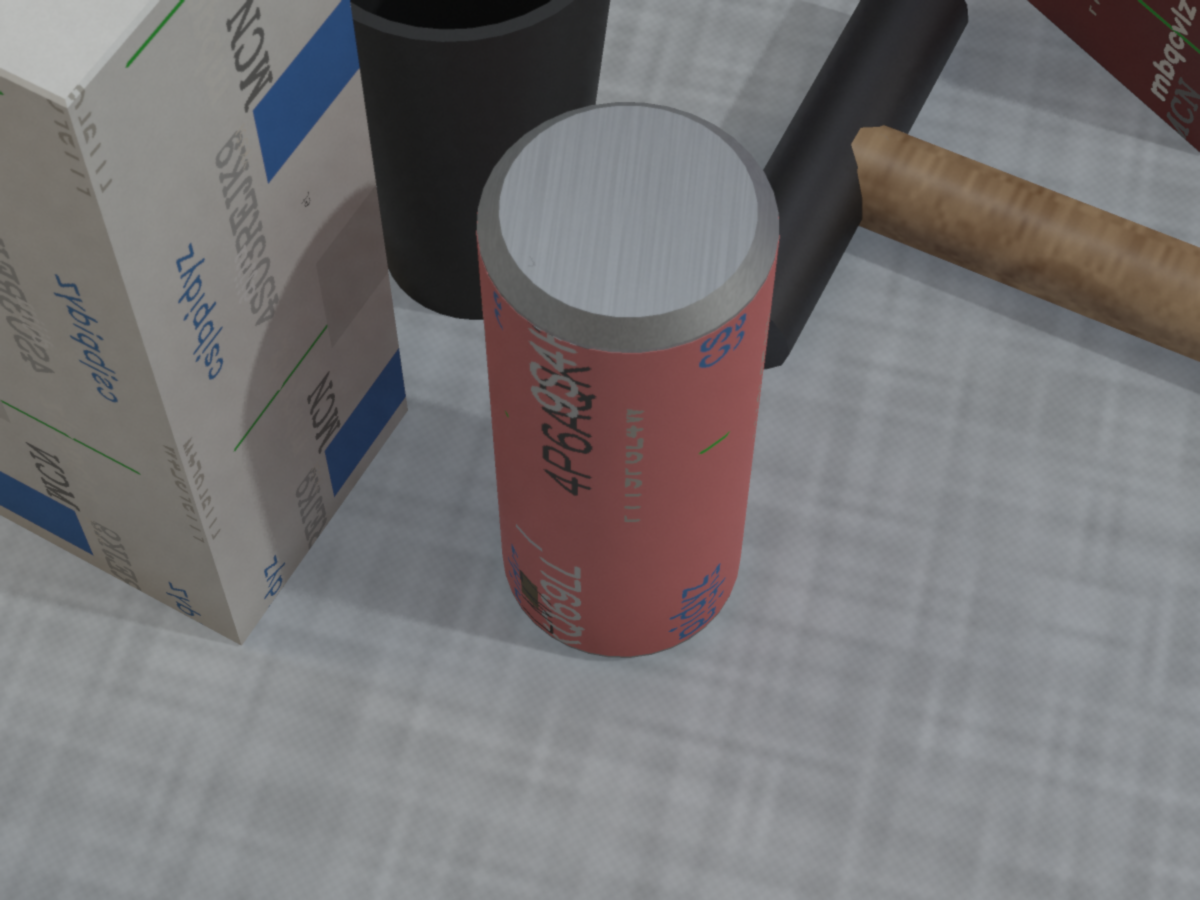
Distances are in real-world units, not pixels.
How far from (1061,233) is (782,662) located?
4.73 inches

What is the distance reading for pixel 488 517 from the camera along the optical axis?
1.697 feet

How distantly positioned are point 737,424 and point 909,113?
6.02 inches

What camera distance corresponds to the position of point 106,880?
0.475m

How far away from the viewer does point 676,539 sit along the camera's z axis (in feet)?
1.481

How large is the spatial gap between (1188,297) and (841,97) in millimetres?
94

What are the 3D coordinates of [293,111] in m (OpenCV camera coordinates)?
(-0.054, -0.060, 0.405)

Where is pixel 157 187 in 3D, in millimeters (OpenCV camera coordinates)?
(-72, -43, 372)

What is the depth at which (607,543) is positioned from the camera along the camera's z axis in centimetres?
44.9

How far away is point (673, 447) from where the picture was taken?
1.372 ft

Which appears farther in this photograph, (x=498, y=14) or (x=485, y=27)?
(x=498, y=14)

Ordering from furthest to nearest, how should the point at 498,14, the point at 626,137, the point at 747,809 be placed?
the point at 498,14
the point at 747,809
the point at 626,137

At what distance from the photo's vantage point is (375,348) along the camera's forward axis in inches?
19.43

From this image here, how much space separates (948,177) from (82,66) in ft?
0.823

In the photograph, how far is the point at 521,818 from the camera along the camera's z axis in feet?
1.581

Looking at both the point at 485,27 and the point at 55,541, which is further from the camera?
the point at 55,541

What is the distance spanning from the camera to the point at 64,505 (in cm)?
48.7

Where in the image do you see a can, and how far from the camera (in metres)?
(625, 368), 0.391 metres
